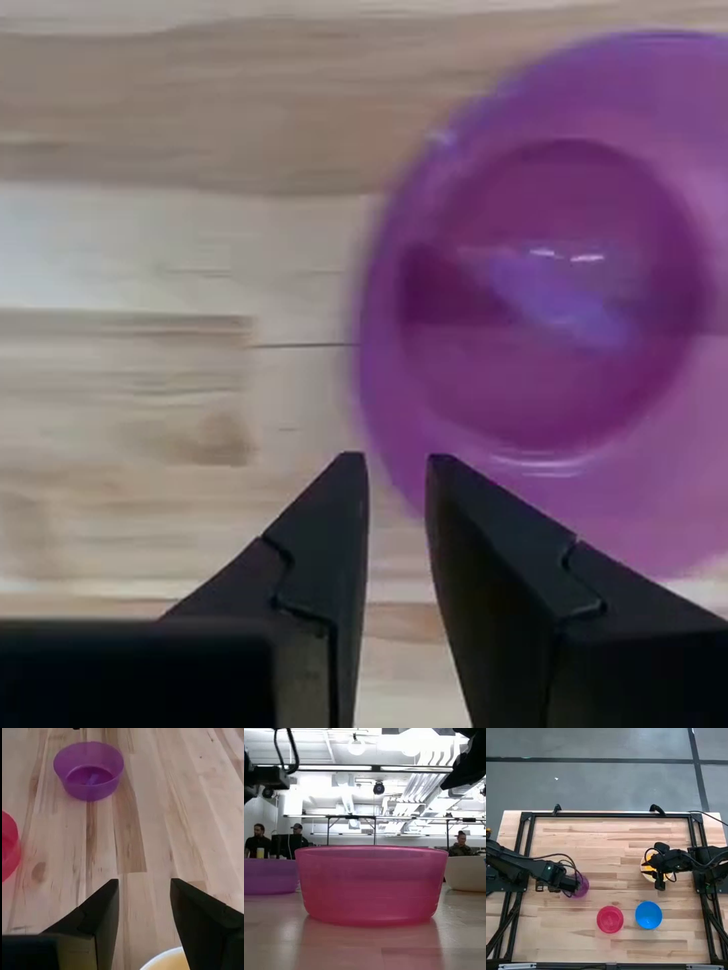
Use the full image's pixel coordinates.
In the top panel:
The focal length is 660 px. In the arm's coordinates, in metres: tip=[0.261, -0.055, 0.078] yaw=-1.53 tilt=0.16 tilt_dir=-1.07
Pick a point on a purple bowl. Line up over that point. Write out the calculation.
Purple bowl: pixel (632, 294)
Spot straight below the gripper: (329, 361)
Error right in the image ≈ 0.085 m
Error up in the image ≈ 0.019 m
Image right, in the arm's axes = (cos(yaw), sin(yaw)) = (cos(-1.53), sin(-1.53)) = (0.041, -0.999)
Image up, in the arm's axes = (-sin(yaw), cos(yaw)) = (0.999, 0.041)
Move = error right · image right + error up · image up = 0.085 · (0.041, -0.999) + 0.019 · (0.999, 0.041) = (0.022, -0.084) m
Goal = tip + move = (0.261, -0.055) + (0.022, -0.084) = (0.283, -0.139) m
Distance to move = √(0.022² + (-0.084)²) = 0.087 m
Lined up to begin with (within 0.02 m)? 0.087 ≥ 0.02, so no
